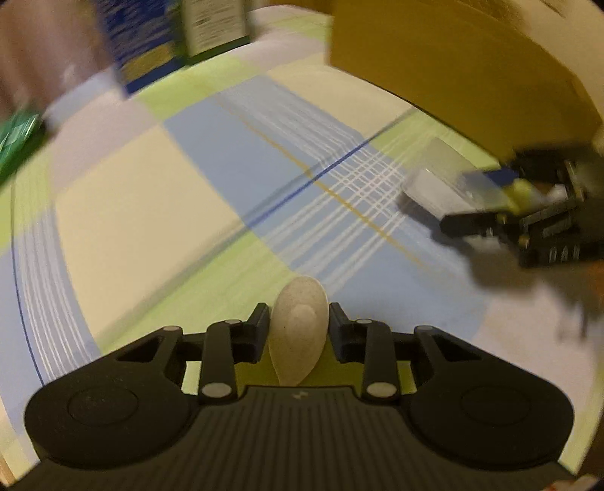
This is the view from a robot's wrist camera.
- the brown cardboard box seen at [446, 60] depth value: 22.4 centimeters
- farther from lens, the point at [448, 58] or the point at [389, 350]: the point at [448, 58]
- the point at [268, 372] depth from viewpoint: 15.3 centimeters
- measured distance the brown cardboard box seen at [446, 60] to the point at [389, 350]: 29.6 centimeters
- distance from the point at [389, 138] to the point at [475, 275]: 15.7 centimeters
